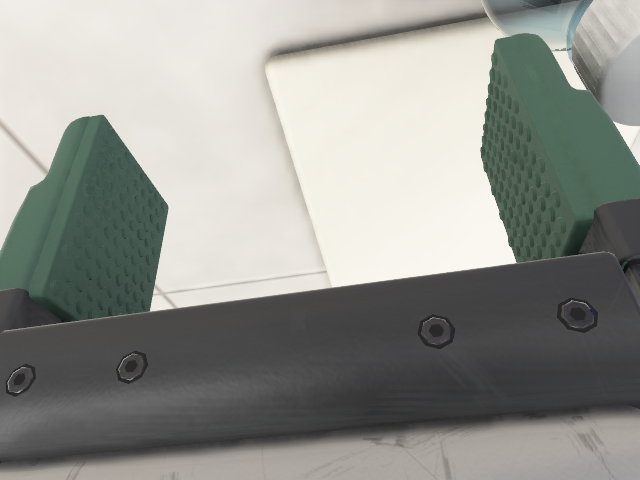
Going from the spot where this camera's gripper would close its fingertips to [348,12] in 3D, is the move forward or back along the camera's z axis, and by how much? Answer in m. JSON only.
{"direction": "forward", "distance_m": 0.088}

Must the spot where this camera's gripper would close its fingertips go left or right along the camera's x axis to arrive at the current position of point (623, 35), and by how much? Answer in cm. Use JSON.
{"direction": "right", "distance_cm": 6.1}

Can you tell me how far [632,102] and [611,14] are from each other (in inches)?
0.75

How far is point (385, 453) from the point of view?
5.6 centimetres

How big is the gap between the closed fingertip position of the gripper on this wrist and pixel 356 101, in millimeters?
124

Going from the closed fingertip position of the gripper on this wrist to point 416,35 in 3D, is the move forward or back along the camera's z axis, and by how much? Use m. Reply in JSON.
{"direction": "forward", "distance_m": 0.091}

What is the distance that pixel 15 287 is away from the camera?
90mm

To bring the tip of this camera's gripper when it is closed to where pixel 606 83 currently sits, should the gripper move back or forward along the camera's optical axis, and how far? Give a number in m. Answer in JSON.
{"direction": "back", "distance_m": 0.032}

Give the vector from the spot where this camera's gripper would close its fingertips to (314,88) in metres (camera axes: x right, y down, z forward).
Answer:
(0.001, -0.047, 0.107)

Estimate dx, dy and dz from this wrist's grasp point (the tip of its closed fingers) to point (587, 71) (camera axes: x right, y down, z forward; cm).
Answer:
(6.1, -0.8, -2.7)

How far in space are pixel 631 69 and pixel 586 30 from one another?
13 millimetres

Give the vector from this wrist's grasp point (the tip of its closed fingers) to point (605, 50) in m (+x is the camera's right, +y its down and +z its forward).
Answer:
(0.060, -0.009, -0.034)

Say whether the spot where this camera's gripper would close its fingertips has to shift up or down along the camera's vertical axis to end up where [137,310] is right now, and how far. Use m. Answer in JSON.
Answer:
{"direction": "down", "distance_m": 0.046}

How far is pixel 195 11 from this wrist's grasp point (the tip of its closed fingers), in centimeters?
12.4

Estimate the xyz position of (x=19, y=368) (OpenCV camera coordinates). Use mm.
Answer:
(-45, 19, 72)

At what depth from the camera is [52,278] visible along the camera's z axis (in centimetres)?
9.2

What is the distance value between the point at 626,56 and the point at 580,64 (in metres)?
0.01

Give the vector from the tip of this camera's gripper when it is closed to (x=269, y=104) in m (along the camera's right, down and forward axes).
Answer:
(-0.023, -0.045, 0.128)

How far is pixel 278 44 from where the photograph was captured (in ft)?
0.75

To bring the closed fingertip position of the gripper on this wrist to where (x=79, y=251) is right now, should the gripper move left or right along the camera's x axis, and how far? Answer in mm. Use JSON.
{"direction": "left", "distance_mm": 48}
